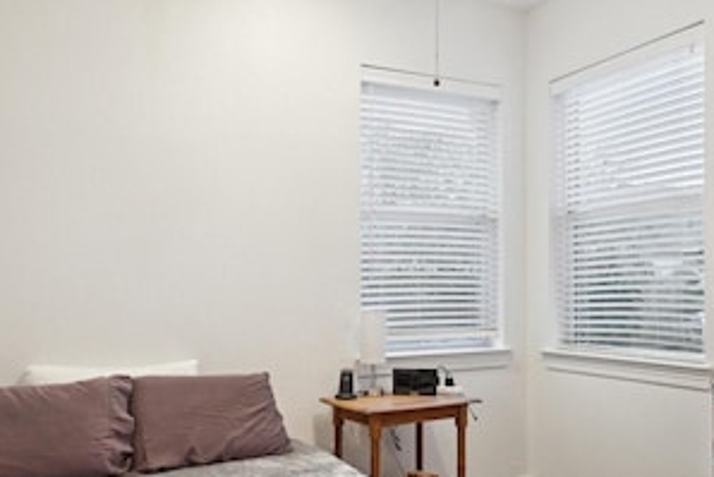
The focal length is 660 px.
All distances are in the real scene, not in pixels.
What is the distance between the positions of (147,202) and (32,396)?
3.24 ft

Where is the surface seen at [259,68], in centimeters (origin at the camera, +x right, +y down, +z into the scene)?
(-46, -77, 317)

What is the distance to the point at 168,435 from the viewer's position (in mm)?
2285

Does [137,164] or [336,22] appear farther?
[336,22]

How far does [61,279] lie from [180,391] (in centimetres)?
72

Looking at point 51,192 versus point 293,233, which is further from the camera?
point 293,233

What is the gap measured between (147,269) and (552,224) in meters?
2.16

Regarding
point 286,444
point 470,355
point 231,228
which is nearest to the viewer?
point 286,444

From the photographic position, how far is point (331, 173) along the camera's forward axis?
3.31 m

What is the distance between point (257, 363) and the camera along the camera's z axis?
3.00 m

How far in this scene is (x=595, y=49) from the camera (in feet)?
11.6

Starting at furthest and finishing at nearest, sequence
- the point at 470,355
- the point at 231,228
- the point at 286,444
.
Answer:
the point at 470,355 > the point at 231,228 > the point at 286,444

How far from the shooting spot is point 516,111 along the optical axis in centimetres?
392

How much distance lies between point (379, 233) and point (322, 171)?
0.46 meters

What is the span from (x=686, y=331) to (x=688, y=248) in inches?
14.7

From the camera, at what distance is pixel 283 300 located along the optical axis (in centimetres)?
311

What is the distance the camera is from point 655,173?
3.22 m

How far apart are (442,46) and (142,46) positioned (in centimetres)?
159

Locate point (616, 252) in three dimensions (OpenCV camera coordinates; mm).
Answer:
(1279, 90, 3395)

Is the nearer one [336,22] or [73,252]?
[73,252]

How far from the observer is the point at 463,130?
3.80 metres

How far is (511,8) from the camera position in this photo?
3950mm

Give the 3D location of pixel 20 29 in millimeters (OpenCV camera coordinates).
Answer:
(-1355, -820, 2686)
